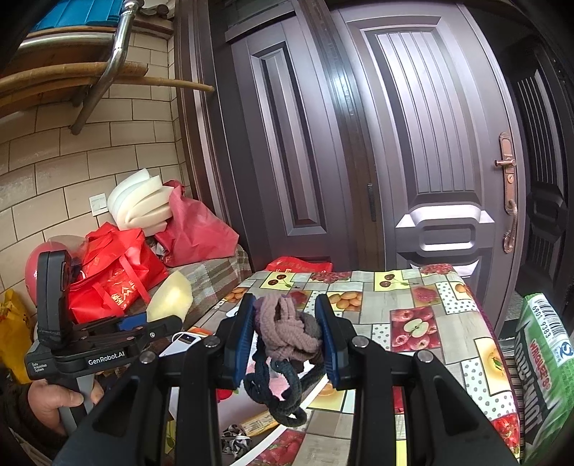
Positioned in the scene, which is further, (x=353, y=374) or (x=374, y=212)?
(x=374, y=212)

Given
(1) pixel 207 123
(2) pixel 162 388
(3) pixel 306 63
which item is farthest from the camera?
(1) pixel 207 123

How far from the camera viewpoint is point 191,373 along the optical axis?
58 millimetres

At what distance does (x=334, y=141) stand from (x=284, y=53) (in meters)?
0.56

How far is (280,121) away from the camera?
3.133 ft

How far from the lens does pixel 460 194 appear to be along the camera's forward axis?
71.1cm

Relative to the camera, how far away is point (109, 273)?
51.6 cm

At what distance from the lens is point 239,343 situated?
76 mm

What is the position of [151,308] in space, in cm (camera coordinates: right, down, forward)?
(-14.3, 7.0, 19.9)

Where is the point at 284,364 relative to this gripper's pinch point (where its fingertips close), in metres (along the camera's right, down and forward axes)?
(-0.001, 0.021, -0.036)

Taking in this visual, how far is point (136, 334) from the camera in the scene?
0.15 m

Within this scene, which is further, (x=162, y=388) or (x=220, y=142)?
(x=220, y=142)

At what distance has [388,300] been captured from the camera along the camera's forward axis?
1.920ft

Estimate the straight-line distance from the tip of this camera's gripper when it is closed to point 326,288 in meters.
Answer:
0.63

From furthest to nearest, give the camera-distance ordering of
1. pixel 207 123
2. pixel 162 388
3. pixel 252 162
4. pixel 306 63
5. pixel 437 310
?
pixel 252 162
pixel 207 123
pixel 306 63
pixel 437 310
pixel 162 388

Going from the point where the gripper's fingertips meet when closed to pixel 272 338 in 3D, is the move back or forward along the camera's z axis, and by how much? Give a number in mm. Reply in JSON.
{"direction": "back", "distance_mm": 37}

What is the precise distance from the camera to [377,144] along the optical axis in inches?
31.98

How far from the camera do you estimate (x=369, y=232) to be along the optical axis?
82.9cm

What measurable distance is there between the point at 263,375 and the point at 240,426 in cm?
27.8

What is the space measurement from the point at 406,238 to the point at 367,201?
0.29 m

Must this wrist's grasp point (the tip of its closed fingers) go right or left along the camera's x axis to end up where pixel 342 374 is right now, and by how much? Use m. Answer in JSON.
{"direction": "right", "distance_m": 0.019}

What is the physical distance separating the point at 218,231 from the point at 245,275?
0.848 feet

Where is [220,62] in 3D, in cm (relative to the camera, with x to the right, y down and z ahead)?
(-33.6, -94.7, 83.4)

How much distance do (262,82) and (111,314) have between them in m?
1.18

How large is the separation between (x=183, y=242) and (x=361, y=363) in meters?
0.81

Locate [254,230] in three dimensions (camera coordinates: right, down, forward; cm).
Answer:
(-14.9, -6.2, 110.6)

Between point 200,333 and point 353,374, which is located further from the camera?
point 200,333
